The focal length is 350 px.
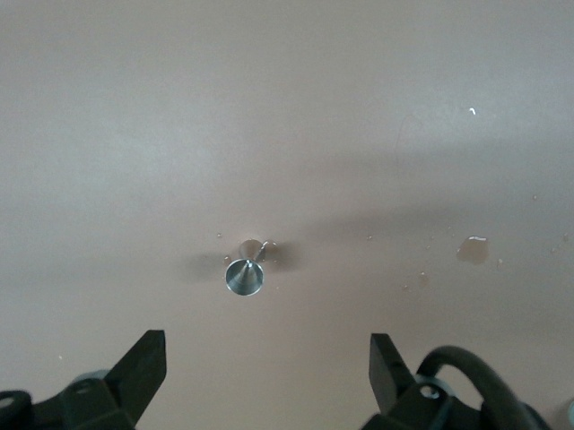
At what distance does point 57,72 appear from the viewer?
488 millimetres

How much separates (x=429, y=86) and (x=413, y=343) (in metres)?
0.412

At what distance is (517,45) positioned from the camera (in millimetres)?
500

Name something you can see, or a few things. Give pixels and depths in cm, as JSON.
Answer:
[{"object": "jigger", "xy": [244, 273], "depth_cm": 44.3}]

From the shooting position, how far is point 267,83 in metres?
0.499

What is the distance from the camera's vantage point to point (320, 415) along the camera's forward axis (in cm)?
60.2

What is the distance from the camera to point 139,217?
1.737 feet

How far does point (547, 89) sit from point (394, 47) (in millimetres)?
241

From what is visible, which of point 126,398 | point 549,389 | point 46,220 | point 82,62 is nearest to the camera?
point 126,398

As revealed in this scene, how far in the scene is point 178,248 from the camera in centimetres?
54.0

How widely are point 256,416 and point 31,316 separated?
1.326ft

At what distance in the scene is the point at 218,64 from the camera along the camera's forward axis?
493mm

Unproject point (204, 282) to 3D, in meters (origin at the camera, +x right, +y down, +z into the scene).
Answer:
(-0.135, 0.101, 0.552)

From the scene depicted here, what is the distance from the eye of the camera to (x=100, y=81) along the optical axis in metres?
0.492

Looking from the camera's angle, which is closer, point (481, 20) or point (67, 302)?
point (481, 20)

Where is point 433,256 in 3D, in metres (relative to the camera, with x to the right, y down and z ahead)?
(0.231, 0.061, 0.556)

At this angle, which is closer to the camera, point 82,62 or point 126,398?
point 126,398

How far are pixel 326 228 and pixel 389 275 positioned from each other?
130 millimetres
